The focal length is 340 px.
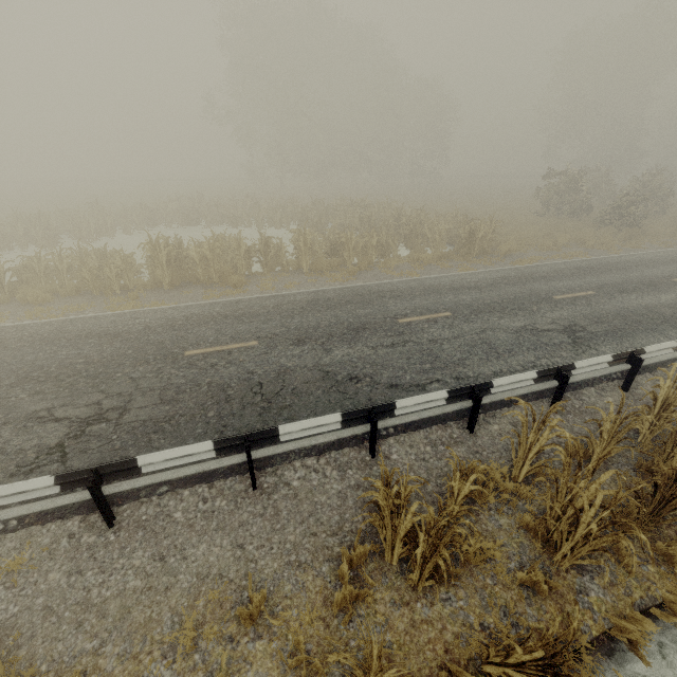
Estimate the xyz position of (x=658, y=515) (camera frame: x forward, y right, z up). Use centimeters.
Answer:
(455, 430, -238)

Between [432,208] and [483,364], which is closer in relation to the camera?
[483,364]

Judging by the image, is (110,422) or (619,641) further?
(110,422)

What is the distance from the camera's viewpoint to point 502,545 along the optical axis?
15.1 ft

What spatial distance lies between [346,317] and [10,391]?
7928mm

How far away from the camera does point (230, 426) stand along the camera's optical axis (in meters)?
6.28

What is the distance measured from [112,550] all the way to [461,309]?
999 centimetres

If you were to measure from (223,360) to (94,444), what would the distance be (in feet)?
9.82

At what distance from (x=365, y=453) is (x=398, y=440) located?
69 centimetres

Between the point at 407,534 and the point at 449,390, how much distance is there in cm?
280

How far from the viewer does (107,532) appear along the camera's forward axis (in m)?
4.75

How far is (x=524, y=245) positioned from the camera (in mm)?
18109

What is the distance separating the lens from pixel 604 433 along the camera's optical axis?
5.45 metres

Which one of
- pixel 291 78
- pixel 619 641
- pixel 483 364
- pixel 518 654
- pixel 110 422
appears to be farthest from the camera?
pixel 291 78

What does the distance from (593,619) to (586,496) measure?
1.43m

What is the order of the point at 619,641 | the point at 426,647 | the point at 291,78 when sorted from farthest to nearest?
1. the point at 291,78
2. the point at 619,641
3. the point at 426,647

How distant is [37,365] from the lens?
792 centimetres

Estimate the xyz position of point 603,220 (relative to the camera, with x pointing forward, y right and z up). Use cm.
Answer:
(2238, 1752, 780)

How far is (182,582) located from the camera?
4211 mm

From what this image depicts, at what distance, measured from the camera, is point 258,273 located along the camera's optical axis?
14.6 metres

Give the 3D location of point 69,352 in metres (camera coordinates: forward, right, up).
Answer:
(8.42, -6.70, -0.36)
